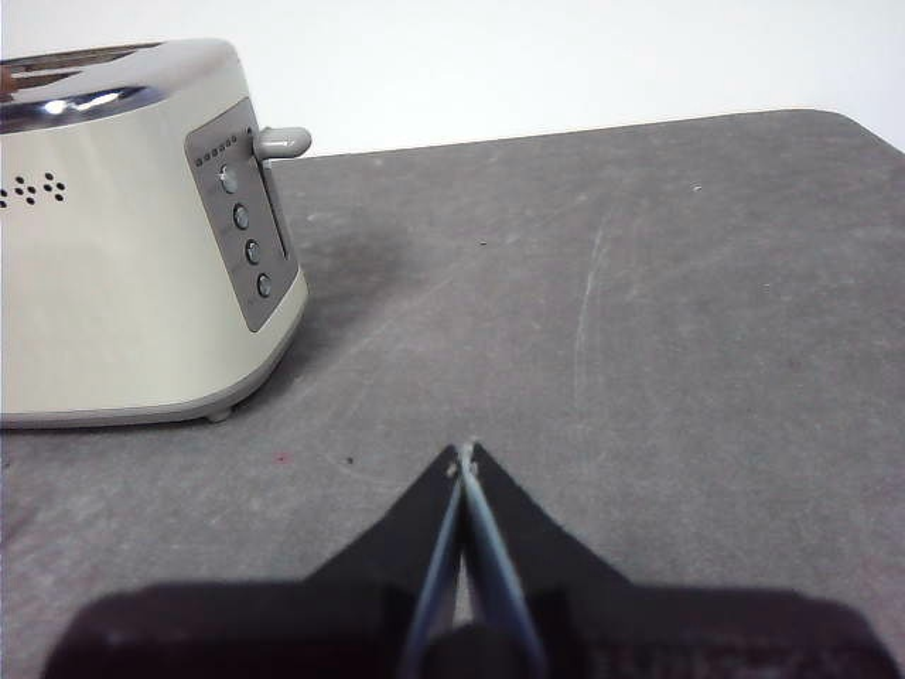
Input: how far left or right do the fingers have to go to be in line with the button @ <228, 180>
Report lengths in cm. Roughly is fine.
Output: The left/right gap between the gripper fingers and the button @ <228, 180> measures 12 centimetres left.
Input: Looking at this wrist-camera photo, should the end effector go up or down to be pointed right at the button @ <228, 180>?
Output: As shown by the wrist cam, the gripper reaches the button @ <228, 180> in aim by moving up.
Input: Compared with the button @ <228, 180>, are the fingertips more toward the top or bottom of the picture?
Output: The fingertips are closer to the bottom edge than the button @ <228, 180>.
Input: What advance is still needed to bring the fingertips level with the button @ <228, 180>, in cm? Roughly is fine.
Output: Projected onto the approach axis, the distance from the fingertips to the button @ <228, 180> comes to 23 centimetres.
